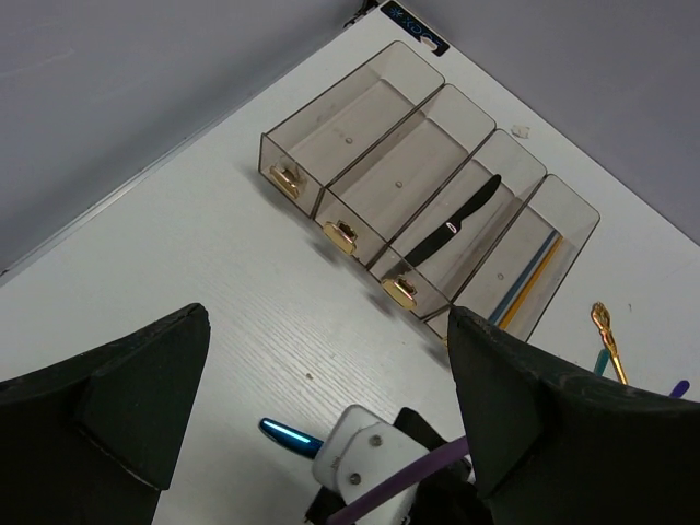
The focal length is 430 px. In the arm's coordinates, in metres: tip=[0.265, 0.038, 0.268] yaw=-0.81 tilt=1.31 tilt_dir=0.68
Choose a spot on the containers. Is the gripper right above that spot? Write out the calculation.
Containers: pixel (438, 209)
Going straight down, the gripper lands at: (251, 398)
Error right in the picture ≈ 0.195 m
Error up in the picture ≈ 0.220 m
Picture right, in the arm's axes = (cos(yaw), sin(yaw)) = (cos(-0.81), sin(-0.81)) = (0.689, -0.724)
Picture up, in the arm's axes = (-sin(yaw), cos(yaw)) = (0.724, 0.689)
Move = error right × picture right + error up × picture up = 0.195 × (0.689, -0.724) + 0.220 × (0.724, 0.689) = (0.294, 0.010) m
Target = tip + move = (0.265, 0.038) + (0.294, 0.010) = (0.559, 0.048) m
Distance to move = √(0.294² + 0.010²) = 0.294 m
Lined up (within 0.02 m)? 0.294 ≥ 0.02, so no
